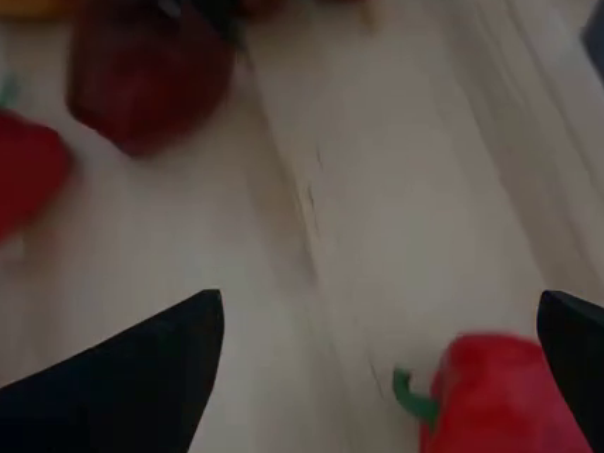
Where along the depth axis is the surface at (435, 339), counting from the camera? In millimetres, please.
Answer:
213 millimetres.
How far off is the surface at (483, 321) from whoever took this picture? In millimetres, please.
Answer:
214 millimetres.
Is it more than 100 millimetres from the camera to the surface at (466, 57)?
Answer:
Yep.
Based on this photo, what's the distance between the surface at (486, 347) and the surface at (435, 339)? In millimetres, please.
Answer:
45 millimetres.
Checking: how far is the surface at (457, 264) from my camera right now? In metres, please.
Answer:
0.224 metres.
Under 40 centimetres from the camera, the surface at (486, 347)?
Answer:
Yep.
